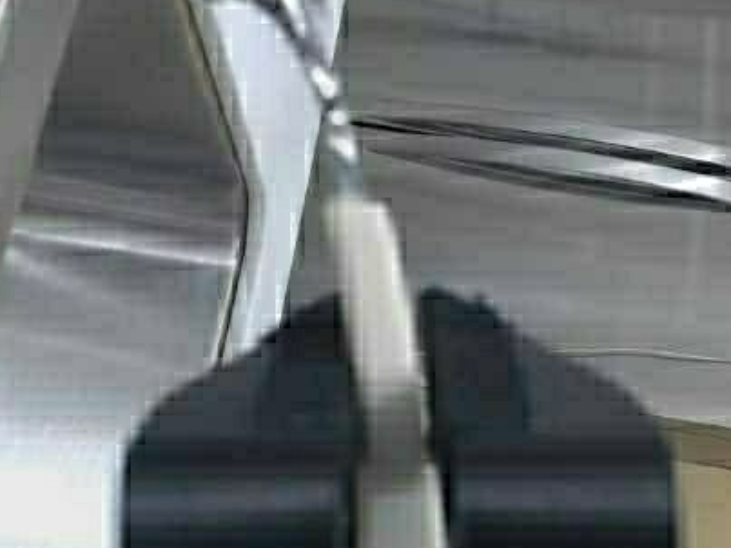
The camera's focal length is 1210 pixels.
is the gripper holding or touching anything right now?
Yes, it looks to have a pale, narrow strip-like object between its two fingers.
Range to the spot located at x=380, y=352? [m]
0.118 m.
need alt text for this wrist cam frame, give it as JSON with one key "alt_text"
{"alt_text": "Blurry close-up from a gripper camera, with a pale narrow object between two jaws and shiny grey metallic surfaces behind."}
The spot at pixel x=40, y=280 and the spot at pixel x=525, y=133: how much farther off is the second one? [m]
0.957 m.
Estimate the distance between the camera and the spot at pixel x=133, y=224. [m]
0.598 m.
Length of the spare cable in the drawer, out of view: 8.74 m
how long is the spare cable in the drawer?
The spare cable in the drawer is 8.74 m long.
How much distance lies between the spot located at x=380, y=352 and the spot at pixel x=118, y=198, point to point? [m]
0.491 m.
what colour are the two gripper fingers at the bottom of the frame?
Black, slightly bluish
